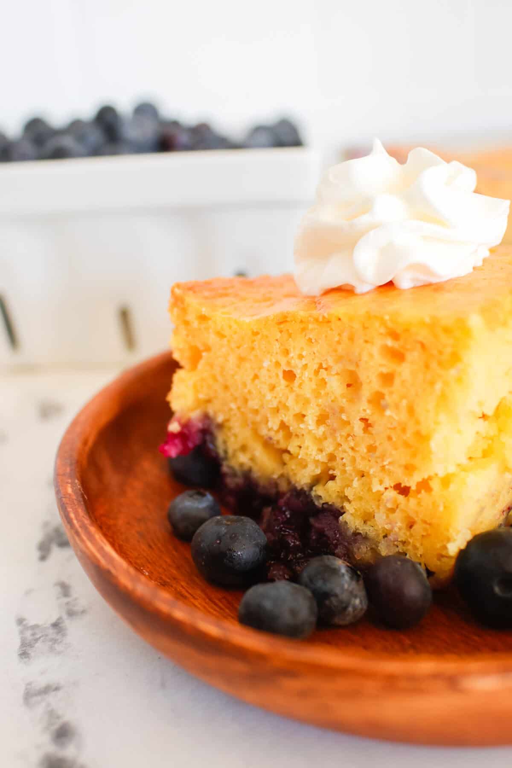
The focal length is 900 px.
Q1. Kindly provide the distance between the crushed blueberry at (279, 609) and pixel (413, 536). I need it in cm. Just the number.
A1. 3.9

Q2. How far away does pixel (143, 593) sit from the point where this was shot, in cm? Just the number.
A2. 15.7

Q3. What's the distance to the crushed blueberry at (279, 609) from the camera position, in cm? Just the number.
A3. 16.5

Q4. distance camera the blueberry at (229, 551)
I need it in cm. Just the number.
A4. 18.6

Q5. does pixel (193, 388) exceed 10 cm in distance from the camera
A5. yes

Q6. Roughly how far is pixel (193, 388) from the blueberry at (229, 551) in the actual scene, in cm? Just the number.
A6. 5.8

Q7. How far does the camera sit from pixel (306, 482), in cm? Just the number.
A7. 21.0

